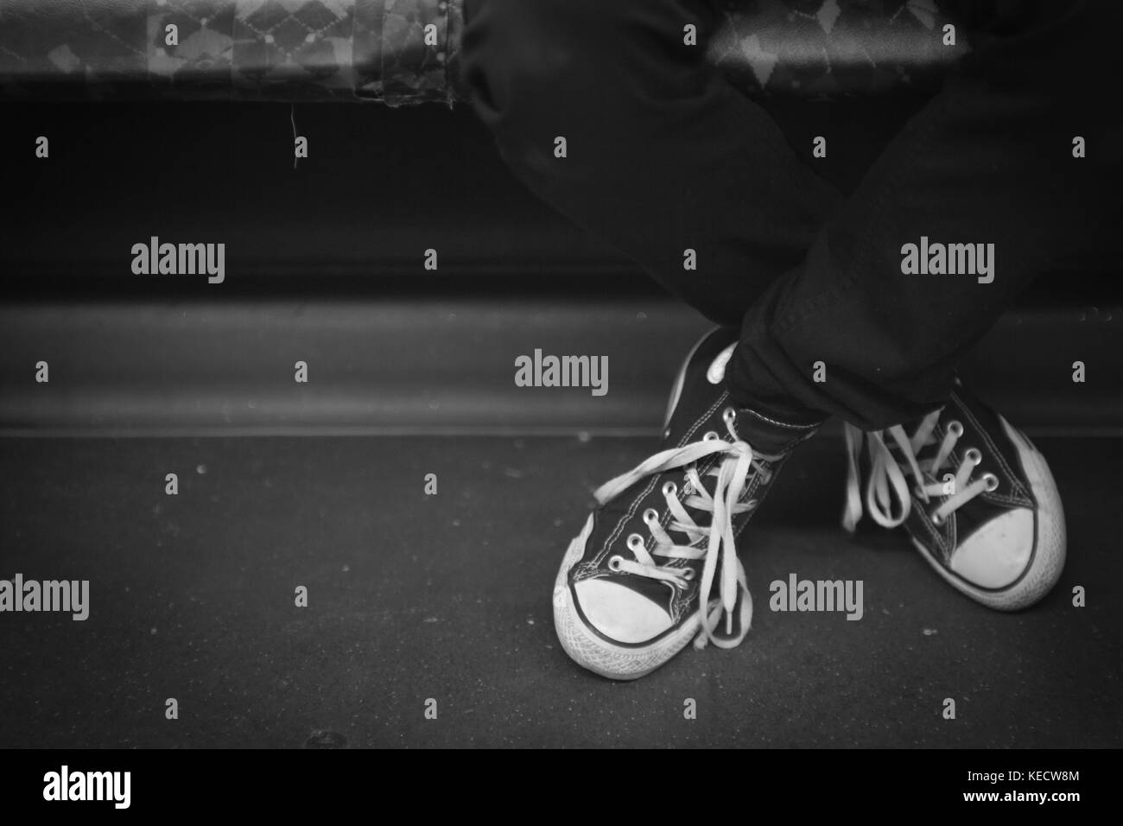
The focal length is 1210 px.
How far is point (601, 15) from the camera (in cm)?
74.1
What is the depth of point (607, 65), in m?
0.750
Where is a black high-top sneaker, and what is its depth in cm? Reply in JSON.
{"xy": [672, 531], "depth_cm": 84.4}
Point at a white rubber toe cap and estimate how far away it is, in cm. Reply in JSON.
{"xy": [620, 612], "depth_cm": 80.5}
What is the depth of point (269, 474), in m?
1.063
